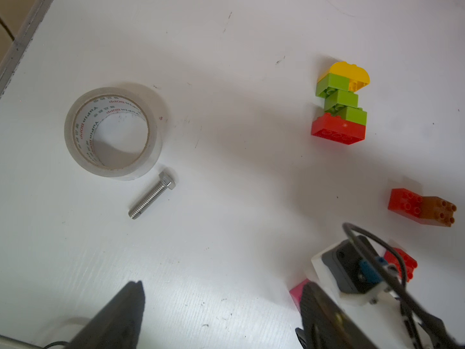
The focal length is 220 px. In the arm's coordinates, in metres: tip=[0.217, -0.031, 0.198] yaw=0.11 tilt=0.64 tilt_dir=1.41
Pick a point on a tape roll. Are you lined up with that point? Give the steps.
Tape roll: pixel (108, 146)
Where the gripper would land if lowered straight down: (194, 235)
Offset right in the image ≈ -0.110 m
Offset up in the image ≈ 0.107 m
Image right, in the arm's axes = (cos(yaw), sin(yaw)) = (cos(0.11), sin(0.11)) = (0.994, 0.110)
Image up, in the arm's axes = (-sin(yaw), cos(yaw)) = (-0.110, 0.994)
Move = offset right · image right + offset up · image up = -0.110 · (0.994, 0.110) + 0.107 · (-0.110, 0.994) = (-0.121, 0.094) m
New position = tip + move = (0.217, -0.031) + (-0.121, 0.094) = (0.096, 0.063) m
Length of the move = √((-0.121)² + 0.094²) = 0.153 m
Lined up (within 0.02 m)? 0.153 ≥ 0.02, so no
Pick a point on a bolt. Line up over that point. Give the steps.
Bolt: pixel (166, 183)
Where the gripper would land if lowered straight down: (194, 235)
Offset right in the image ≈ -0.035 m
Offset up in the image ≈ 0.061 m
Image right, in the arm's axes = (cos(yaw), sin(yaw)) = (cos(0.11), sin(0.11)) = (0.994, 0.110)
Image up, in the arm's axes = (-sin(yaw), cos(yaw)) = (-0.110, 0.994)
Move = offset right · image right + offset up · image up = -0.035 · (0.994, 0.110) + 0.061 · (-0.110, 0.994) = (-0.042, 0.057) m
New position = tip + move = (0.217, -0.031) + (-0.042, 0.057) = (0.175, 0.026) m
Length of the move = √((-0.042)² + 0.057²) = 0.071 m
Lined up already (within 0.02 m)? 0.071 ≥ 0.02, so no
